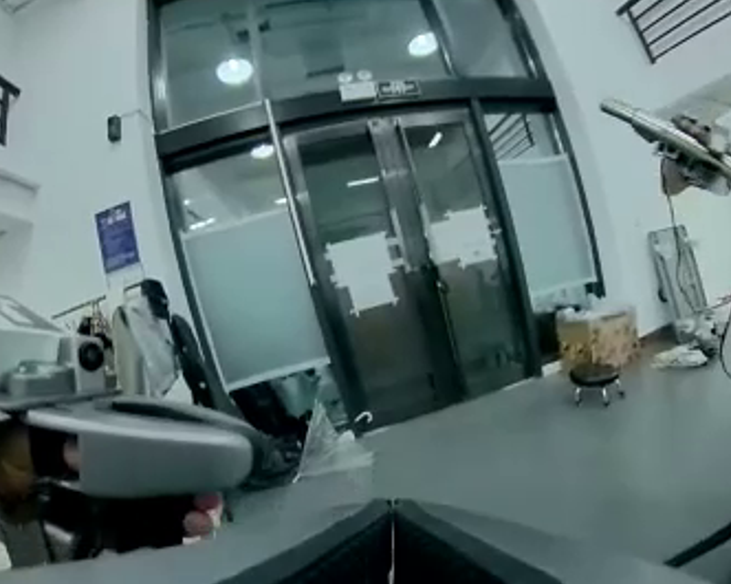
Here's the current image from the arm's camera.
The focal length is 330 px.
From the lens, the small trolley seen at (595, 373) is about 6.1 feet away.
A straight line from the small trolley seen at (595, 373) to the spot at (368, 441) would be 5.6 feet long.
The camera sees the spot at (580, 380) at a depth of 6.2 feet.
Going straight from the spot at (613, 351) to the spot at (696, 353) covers 2.2 feet.
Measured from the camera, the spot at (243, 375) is 8.2 feet away.
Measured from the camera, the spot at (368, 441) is 7.8 feet away.
